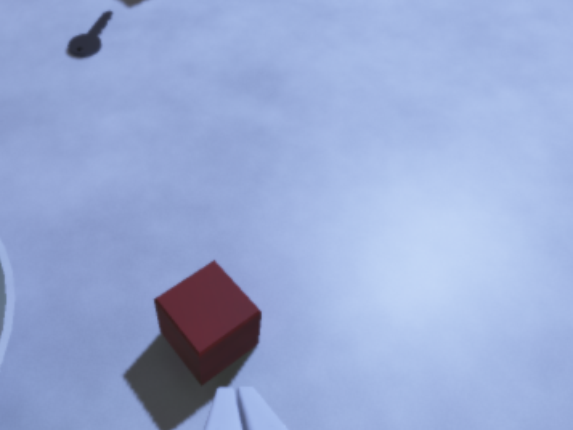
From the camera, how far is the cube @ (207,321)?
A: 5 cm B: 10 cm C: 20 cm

C

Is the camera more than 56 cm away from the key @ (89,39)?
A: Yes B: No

B

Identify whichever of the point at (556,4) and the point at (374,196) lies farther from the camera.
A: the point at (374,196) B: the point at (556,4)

B

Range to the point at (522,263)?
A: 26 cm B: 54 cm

A

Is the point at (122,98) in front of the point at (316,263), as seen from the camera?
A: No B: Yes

A

